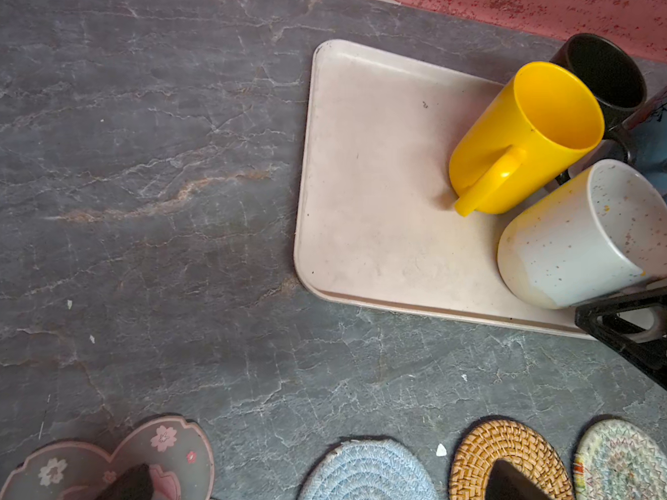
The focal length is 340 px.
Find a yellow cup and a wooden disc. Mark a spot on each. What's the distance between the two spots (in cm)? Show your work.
Yellow cup: pixel (506, 173), depth ≈ 25.3 cm
Wooden disc: pixel (506, 440), depth ≈ 27.1 cm
Offset in the image plane ≈ 19.3 cm
Depth offset = 27.1 - 25.3 = 1.8 cm
Total distance = √(offset in the image plane² + depth offset²) = √(19.3² + 1.8²) = 19.4 cm
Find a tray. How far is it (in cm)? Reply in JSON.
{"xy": [388, 251], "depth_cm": 30.4}
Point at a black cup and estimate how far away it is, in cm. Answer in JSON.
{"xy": [587, 55], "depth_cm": 31.5}
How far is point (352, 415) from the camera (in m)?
0.257
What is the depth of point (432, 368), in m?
0.283
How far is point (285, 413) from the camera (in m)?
0.247
